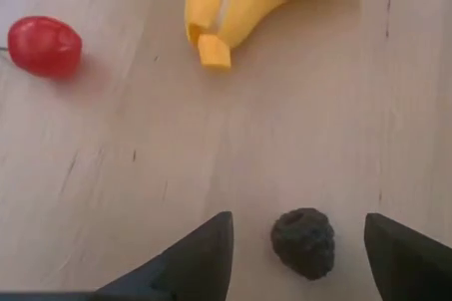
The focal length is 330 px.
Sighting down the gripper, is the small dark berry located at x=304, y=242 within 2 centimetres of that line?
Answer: yes
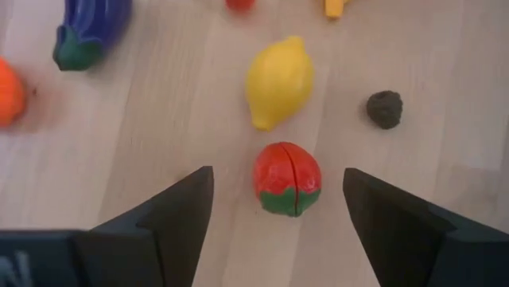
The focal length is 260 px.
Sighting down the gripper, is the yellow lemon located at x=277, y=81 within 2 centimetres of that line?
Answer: no
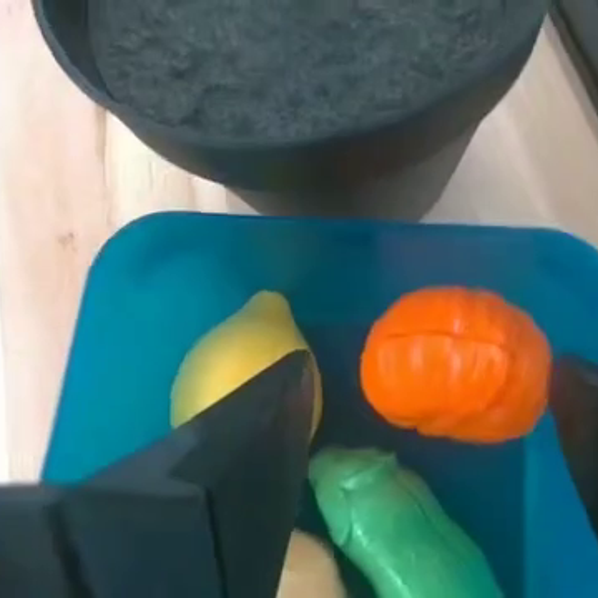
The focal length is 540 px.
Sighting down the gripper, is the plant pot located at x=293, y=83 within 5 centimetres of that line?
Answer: no
